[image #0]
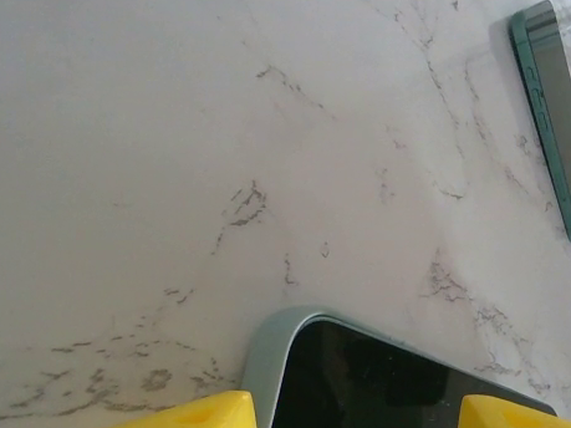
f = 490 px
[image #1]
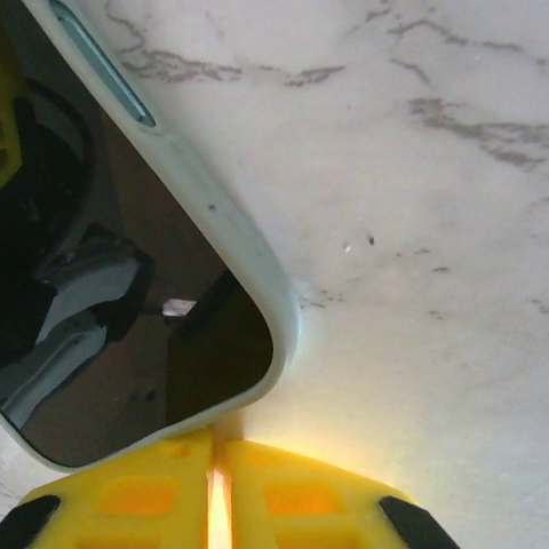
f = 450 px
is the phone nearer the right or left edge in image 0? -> Right
